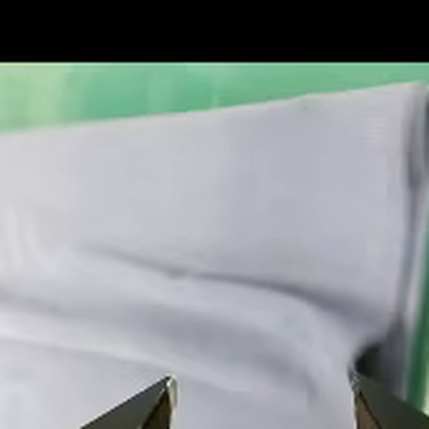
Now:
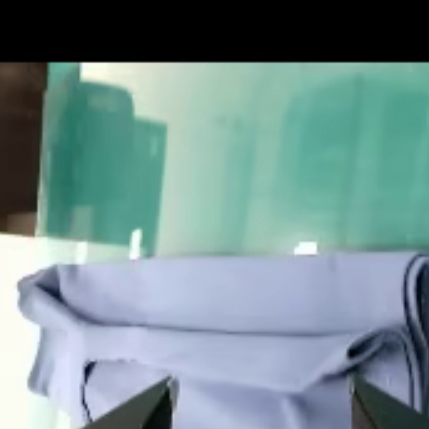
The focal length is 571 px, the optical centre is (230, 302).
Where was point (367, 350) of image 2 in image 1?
moved
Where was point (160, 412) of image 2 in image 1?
on the gripper
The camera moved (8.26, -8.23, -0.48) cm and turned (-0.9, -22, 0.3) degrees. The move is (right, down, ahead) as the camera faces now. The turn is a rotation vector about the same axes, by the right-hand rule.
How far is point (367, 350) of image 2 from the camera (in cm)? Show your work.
Match in image 1: it moved, so can't triangulate
Depth by eye ~ 25.6 cm
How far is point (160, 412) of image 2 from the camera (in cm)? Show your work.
Match in image 1: it moves with the camera, so can't triangulate
Depth by eye ~ 14.3 cm
